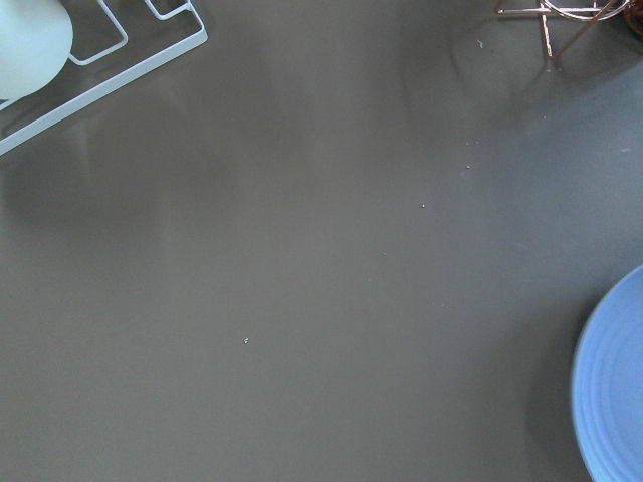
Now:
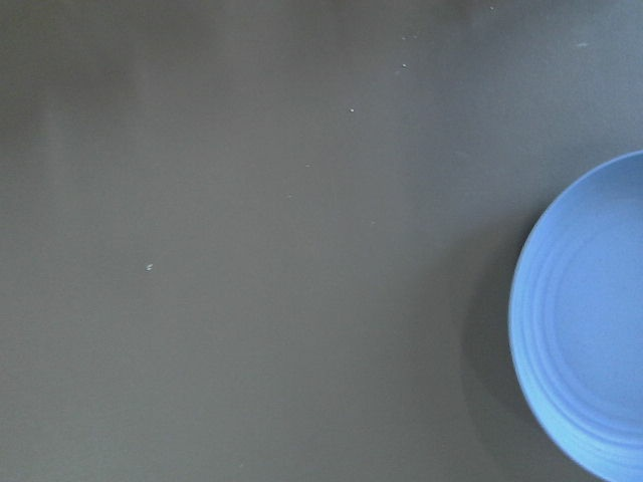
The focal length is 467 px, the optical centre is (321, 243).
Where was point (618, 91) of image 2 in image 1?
out of view
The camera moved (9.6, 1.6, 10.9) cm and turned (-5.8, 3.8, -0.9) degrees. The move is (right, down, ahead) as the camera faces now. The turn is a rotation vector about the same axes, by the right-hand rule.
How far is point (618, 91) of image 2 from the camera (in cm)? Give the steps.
In image 1: out of view, so can't triangulate
Estimated depth: about 28.1 cm
